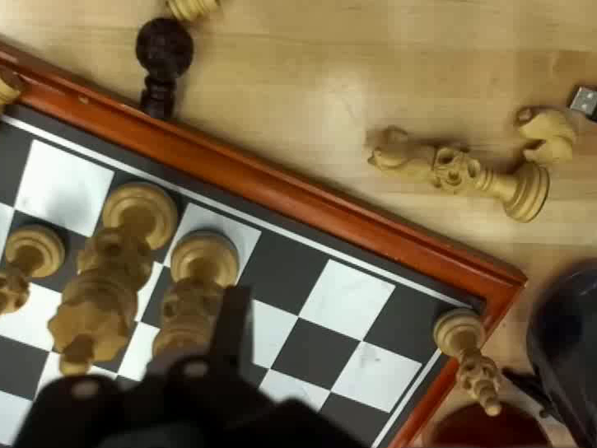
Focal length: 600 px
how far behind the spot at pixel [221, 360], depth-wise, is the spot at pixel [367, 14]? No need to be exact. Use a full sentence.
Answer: Taking the spot at pixel [221, 360] as the reference, the spot at pixel [367, 14] is farther away by 7 inches.
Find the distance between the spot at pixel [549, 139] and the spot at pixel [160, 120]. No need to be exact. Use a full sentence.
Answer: The segment joining the spot at pixel [549, 139] and the spot at pixel [160, 120] has a length of 8 inches.
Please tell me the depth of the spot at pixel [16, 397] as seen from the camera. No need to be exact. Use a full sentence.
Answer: The z-distance from the camera to the spot at pixel [16, 397] is 14 inches.
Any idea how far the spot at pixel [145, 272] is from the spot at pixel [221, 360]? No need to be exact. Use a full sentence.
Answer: As the crow flies, the spot at pixel [145, 272] to the spot at pixel [221, 360] is 6 inches.
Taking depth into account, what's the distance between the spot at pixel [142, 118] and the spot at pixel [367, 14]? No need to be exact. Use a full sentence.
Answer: A straight line from the spot at pixel [142, 118] to the spot at pixel [367, 14] would be 5 inches long.
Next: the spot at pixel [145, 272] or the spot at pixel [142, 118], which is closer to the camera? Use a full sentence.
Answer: The spot at pixel [145, 272] and the spot at pixel [142, 118] differ in depth, and the closer of them is the spot at pixel [145, 272].
